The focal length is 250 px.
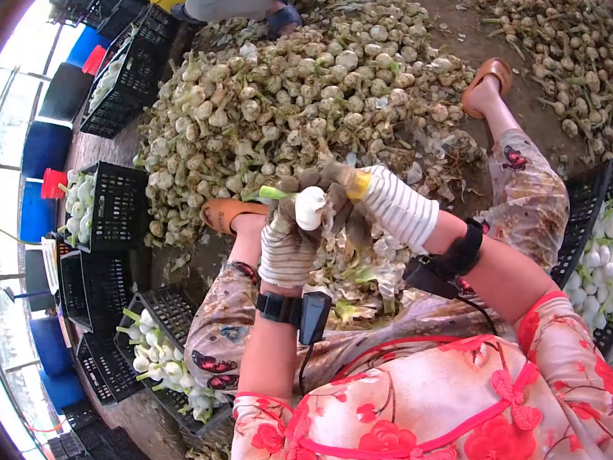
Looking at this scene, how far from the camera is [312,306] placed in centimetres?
30.1

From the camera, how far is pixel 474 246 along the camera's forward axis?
0.701 feet

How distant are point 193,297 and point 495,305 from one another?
84.1cm

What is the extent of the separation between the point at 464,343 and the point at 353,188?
18.9 centimetres

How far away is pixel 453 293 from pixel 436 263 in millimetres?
54

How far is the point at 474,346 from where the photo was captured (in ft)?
0.58

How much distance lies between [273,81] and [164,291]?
0.73 metres

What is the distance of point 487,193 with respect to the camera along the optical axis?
54.4 cm

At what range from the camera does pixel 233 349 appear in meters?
0.41

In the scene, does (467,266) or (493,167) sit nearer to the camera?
(467,266)

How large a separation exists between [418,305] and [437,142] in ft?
1.45

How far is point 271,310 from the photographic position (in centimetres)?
31.2

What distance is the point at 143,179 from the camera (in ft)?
2.63

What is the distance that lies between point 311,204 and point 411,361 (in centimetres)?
19.6

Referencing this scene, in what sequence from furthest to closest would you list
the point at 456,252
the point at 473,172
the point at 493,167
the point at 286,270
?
the point at 473,172
the point at 493,167
the point at 286,270
the point at 456,252

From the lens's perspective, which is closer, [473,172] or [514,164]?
[514,164]

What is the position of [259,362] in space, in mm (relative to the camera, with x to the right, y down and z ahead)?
(-66, 173, 295)

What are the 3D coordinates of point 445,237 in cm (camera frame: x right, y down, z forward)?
(13.7, 0.7, 22.1)

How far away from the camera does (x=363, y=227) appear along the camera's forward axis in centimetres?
28.2

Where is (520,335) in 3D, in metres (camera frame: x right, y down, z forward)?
(0.242, 0.120, 0.191)

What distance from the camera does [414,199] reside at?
8.87 inches

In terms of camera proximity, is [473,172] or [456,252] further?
[473,172]

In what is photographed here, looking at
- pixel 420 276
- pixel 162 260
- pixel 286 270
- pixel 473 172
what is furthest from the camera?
pixel 162 260
